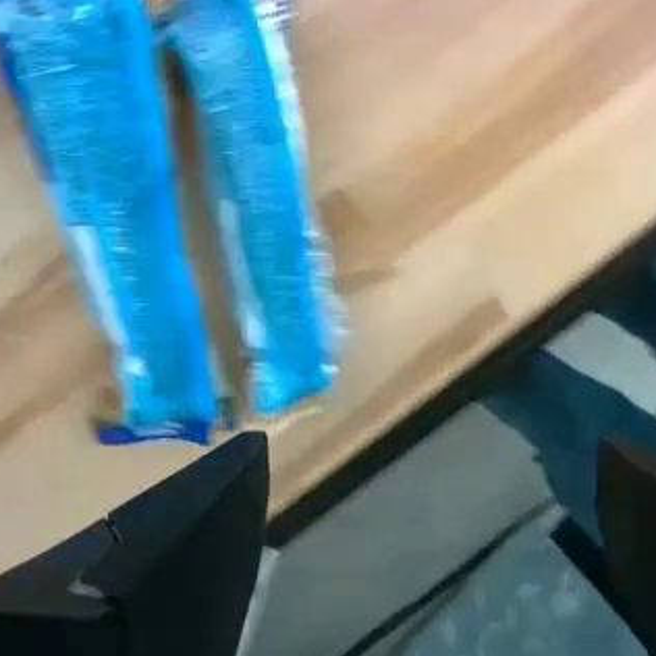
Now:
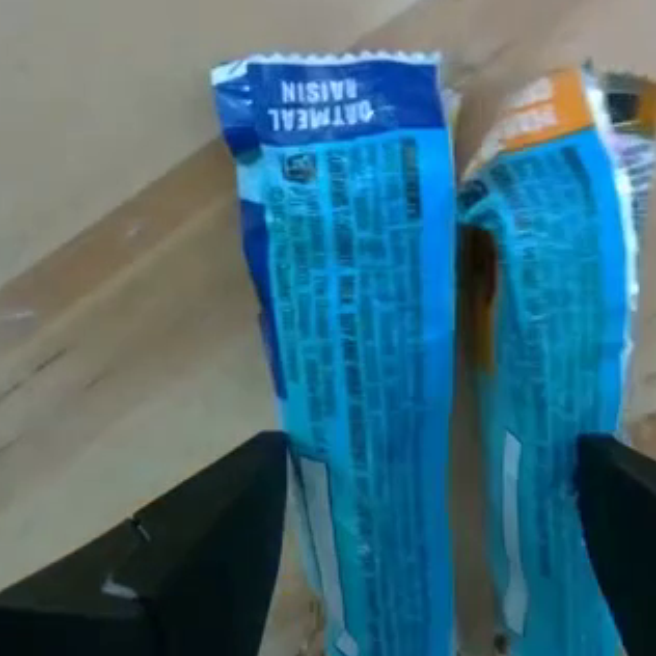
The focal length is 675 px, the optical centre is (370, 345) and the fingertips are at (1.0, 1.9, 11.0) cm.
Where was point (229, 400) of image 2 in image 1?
[10, 191]
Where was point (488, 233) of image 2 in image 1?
[176, 52]
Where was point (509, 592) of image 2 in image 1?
[247, 319]
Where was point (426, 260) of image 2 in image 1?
[132, 71]
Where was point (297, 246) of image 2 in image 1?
[40, 64]
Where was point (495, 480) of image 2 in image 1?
[219, 233]
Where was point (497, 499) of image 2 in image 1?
[223, 247]
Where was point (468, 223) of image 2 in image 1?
[160, 45]
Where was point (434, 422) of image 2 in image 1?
[162, 187]
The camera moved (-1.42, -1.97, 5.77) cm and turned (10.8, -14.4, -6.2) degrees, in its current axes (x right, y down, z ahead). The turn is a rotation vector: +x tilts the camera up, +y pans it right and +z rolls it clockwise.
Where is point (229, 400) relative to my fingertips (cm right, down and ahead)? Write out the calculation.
Same point in image 1: (10, 191)
Lens distortion: small
With the camera's turn undone = (10, 191) rotated by (-10.8, 14.4, 6.2) degrees = (222, 304)
Disparity in y = 304 - 400 = -96 px
Pixels from centre = 304 - 345 = -41 px
Depth = (focal length × move down - pixels from centre × move ahead) / disparity = (675 × (-1.97) - (-41) × 5.77) / (-96) = (-1329.75 - (-236.57)) / (-96) = -1093.18 / (-96) = 11.4 cm
Right of the camera = (x - centre x) × depth / focal length = (229 - 370) × 11.4 / 675 = -2.4 cm
Down from the camera = (y - centre y) × depth / focal length = (400 - 345) × 11.4 / 675 = 0.9 cm
Offset = (right, down, depth) - fingertips = (-2.4, 0.9, 11.4) - (1.0, 1.9, 11.0) = (-3.4, -1.0, 0.4) cm
If I closed now, would that point be between the fingertips? maybe
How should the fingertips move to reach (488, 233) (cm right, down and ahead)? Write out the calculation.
Same point in image 1: (176, 52)
Lens distortion: small
With the camera's turn undone = (176, 52) rotated by (-10.8, 14.4, 6.2) degrees = (380, 192)
Disparity in x = 380 - 488 = -108 px
Pixels from centre = 380 - 370 = 10 px
Depth = (focal length × move right - pixels from centre × move ahead) / disparity = (675 × (-1.42) - 10 × 5.77) / (-108) = (-958.5 - 57.7) / (-108) = -1016.2 / (-108) = 9.4 cm
Right of the camera = (x - centre x) × depth / focal length = (488 - 370) × 9.4 / 675 = 1.6 cm
Down from the camera = (y - centre y) × depth / focal length = (233 - 345) × 9.4 / 675 = -1.6 cm
Offset = (right, down, depth) - fingertips = (1.6, -1.6, 9.4) - (1.0, 1.9, 11.0) = (0.6, -3.5, -1.6) cm
If I closed now, would that point be between the fingertips? no
